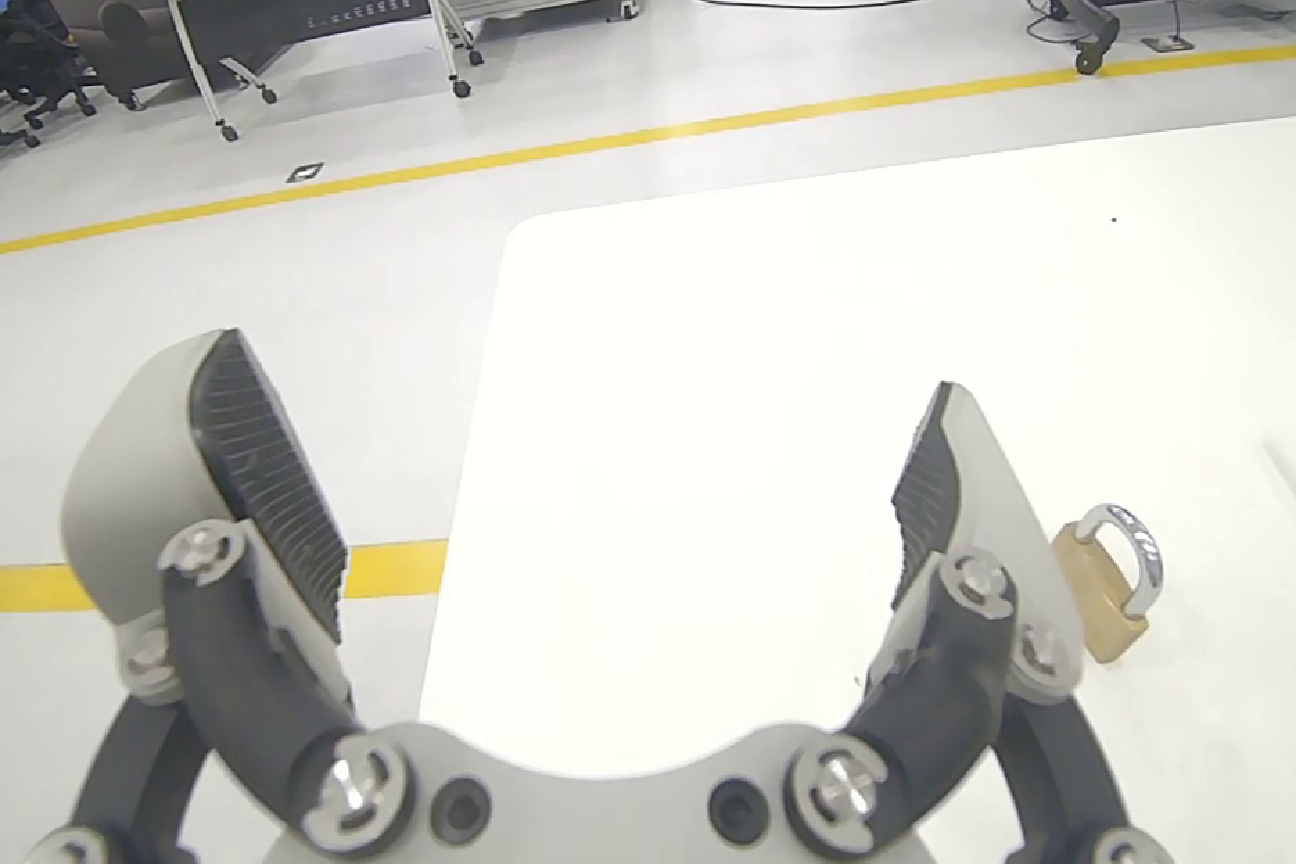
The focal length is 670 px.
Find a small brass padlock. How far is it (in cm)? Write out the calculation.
Position in the image: (1102, 583)
Edges: (1092, 509), (1137, 638)
Size in the image = sqrt((1137 - 1092)**2 + (638 - 509)**2) = 137 px
Physical size ~ 5.0 cm
Depth = focal length * physical size / size in the image = 670 * 5.0 / 137 = 24.5 cm
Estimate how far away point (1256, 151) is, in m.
0.439
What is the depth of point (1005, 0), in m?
2.403
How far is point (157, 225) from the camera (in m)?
2.284
